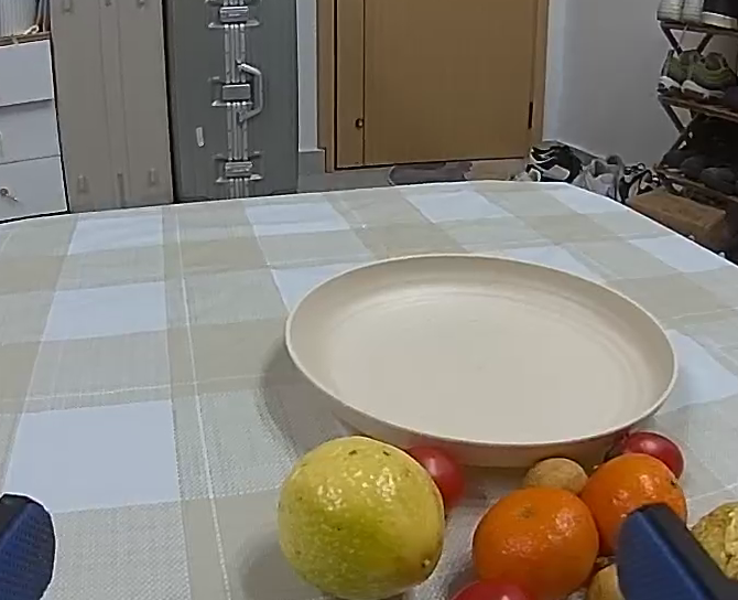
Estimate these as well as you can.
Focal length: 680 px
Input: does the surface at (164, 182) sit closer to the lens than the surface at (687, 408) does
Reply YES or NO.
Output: NO.
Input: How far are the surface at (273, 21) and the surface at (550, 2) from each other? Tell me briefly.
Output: The distance is about 1.39 m.
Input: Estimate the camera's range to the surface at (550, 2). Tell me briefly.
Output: The surface at (550, 2) sits about 2.51 m away.
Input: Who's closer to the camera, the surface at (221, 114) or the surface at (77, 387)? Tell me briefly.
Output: The surface at (77, 387) is closer.
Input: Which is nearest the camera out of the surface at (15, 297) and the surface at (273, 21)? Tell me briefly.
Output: The surface at (15, 297) is nearer.
